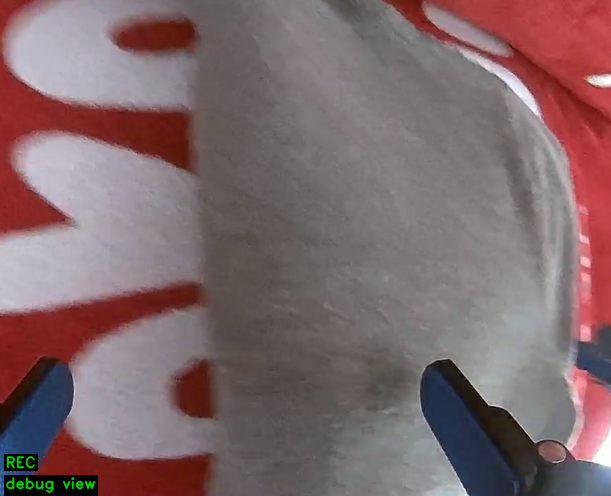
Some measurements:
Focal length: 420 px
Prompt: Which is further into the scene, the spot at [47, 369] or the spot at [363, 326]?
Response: The spot at [363, 326].

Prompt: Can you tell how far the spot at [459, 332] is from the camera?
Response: Approximately 16.7 cm.

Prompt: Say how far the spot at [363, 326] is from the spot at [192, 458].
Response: Approximately 9.1 cm.

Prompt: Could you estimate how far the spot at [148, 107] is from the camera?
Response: Approximately 15.7 cm.

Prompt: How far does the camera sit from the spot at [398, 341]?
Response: Approximately 15.7 cm.

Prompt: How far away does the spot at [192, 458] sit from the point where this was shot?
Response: Approximately 15.8 cm.

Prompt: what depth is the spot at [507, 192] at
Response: Approximately 19.7 cm.

